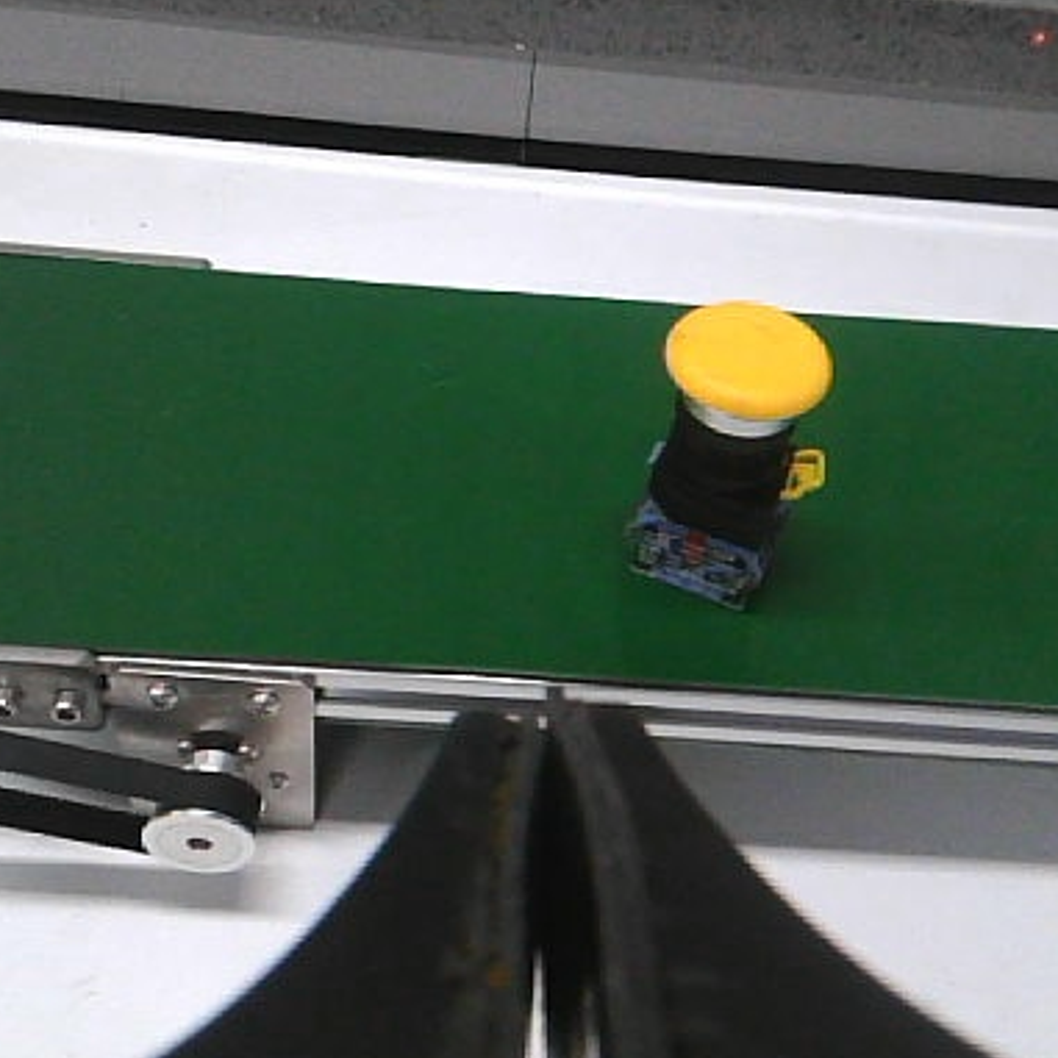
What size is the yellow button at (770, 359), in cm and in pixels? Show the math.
Actual size ~ 3.8 cm
Opposite edges: (667, 359), (831, 359)
Size in the image = 831 - 667 = 164 px
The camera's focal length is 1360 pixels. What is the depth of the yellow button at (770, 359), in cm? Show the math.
Distance from the camera = focal length * actual size / size in the image = 1360 * 3.8 / 164 = 31.5 cm
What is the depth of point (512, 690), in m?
0.33
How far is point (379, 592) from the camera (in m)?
0.34
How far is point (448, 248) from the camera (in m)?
0.56
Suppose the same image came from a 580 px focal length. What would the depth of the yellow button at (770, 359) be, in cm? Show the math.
Distance from the camera = focal length * actual size / size in the image = 580 * 3.8 / 164 = 13.4 cm
